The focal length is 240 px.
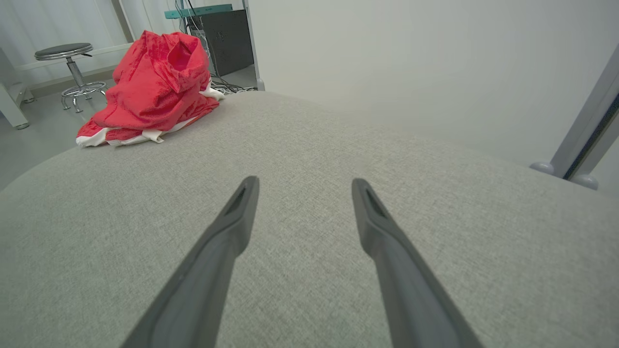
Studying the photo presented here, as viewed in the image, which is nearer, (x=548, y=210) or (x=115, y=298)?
(x=115, y=298)

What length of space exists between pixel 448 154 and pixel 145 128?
0.40 meters

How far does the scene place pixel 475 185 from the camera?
23.8 cm

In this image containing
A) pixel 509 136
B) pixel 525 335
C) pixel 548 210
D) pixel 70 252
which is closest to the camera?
pixel 525 335

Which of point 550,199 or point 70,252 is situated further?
point 550,199

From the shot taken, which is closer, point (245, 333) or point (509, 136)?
point (245, 333)

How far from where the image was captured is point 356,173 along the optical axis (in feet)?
0.84

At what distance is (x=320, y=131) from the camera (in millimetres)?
353

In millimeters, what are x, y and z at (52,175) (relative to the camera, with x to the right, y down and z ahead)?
(-321, 6, 281)

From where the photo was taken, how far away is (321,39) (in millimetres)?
726

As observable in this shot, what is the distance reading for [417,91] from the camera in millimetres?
586

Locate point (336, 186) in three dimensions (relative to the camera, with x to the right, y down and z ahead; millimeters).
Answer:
(28, 15, 237)

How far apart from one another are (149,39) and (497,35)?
23.98 inches

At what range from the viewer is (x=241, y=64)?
2.23 m

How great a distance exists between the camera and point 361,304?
0.14 m

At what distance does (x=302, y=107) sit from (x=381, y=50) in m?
0.32

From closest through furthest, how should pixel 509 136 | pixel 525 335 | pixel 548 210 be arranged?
1. pixel 525 335
2. pixel 548 210
3. pixel 509 136

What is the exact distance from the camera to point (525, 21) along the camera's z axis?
399 mm

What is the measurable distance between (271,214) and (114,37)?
3219 mm

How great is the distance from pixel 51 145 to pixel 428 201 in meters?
1.97

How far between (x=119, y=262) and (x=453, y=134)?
0.65 metres

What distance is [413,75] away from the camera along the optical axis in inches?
22.71

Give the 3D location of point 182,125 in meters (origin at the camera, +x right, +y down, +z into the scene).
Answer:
(-0.198, -0.070, 0.367)
